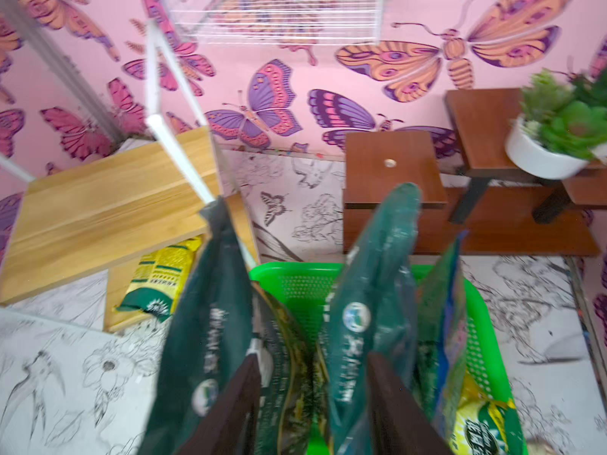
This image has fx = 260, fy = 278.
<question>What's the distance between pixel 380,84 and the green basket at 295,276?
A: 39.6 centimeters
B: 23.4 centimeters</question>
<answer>A</answer>
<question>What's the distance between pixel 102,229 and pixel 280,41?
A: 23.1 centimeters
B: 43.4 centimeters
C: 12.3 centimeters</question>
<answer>B</answer>
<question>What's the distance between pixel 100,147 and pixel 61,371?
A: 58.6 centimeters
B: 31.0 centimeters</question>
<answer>A</answer>
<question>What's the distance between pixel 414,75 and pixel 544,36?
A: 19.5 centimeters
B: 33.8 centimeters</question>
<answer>A</answer>
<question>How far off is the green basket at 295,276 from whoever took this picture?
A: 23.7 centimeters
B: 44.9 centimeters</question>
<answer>B</answer>
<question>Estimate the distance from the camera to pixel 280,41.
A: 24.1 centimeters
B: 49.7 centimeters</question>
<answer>B</answer>
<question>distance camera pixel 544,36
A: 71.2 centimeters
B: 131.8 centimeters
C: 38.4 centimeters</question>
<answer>C</answer>
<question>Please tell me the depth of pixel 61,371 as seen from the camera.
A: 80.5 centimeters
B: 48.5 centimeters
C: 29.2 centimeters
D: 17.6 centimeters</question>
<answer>B</answer>
